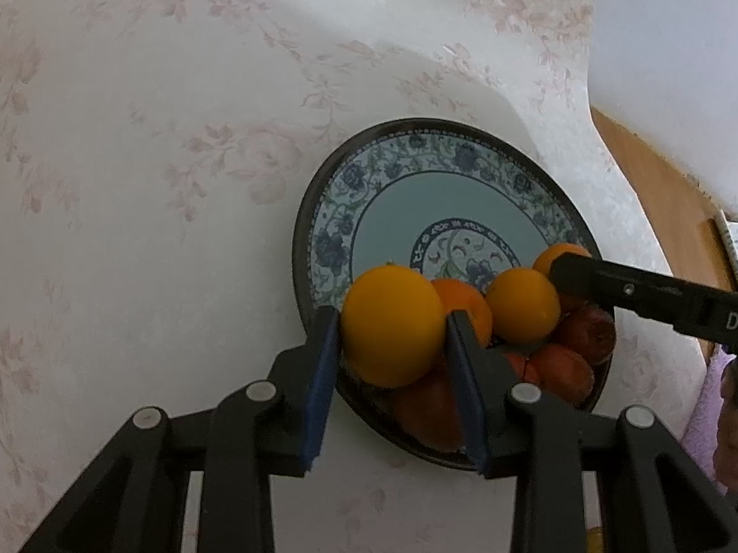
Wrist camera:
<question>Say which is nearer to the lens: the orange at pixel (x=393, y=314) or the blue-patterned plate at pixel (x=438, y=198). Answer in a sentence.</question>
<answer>Between the orange at pixel (x=393, y=314) and the blue-patterned plate at pixel (x=438, y=198), the one more in the foreground is the orange.</answer>
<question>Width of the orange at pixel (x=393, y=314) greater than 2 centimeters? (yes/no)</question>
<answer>yes</answer>
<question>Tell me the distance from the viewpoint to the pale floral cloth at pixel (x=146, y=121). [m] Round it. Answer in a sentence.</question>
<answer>From the lens, the pale floral cloth at pixel (x=146, y=121) is about 0.16 meters away.</answer>
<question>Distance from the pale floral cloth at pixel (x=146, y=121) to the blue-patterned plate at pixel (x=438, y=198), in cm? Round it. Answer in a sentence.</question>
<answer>Taking depth into account, the blue-patterned plate at pixel (x=438, y=198) and the pale floral cloth at pixel (x=146, y=121) are 16 centimeters apart.</answer>
